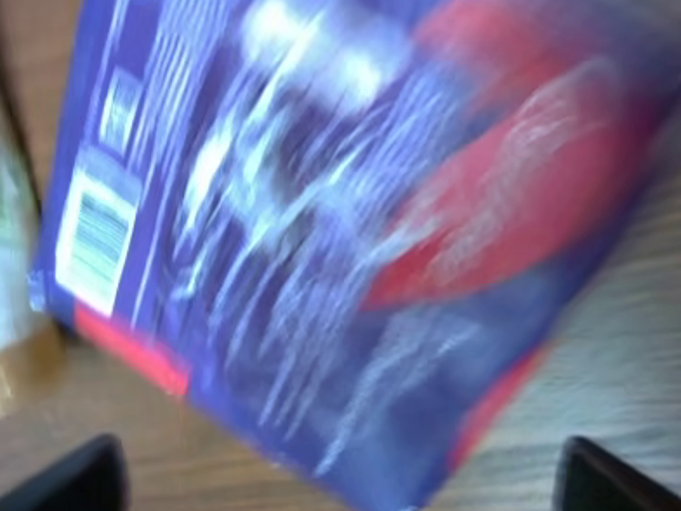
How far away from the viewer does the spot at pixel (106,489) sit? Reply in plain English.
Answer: Relative to the camera, the spot at pixel (106,489) sits at a depth of 0.088 m.
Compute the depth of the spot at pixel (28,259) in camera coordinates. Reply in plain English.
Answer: The spot at pixel (28,259) is at a depth of 0.212 m.
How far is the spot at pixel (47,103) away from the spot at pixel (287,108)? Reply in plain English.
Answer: A string stretched from the spot at pixel (47,103) to the spot at pixel (287,108) would measure 0.140 m.
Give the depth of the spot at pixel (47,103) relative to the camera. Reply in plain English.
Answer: From the viewpoint of this photo, the spot at pixel (47,103) is 0.204 m away.
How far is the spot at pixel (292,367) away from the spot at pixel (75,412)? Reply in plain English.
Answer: The vector from the spot at pixel (292,367) to the spot at pixel (75,412) has a length of 0.181 m.
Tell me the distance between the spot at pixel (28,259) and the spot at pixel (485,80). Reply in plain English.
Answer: Taking depth into account, the spot at pixel (28,259) and the spot at pixel (485,80) are 0.187 m apart.
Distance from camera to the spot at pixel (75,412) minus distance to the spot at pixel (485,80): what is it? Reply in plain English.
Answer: Along the optical axis, the spot at pixel (75,412) is offset behind the spot at pixel (485,80) by 0.166 m.
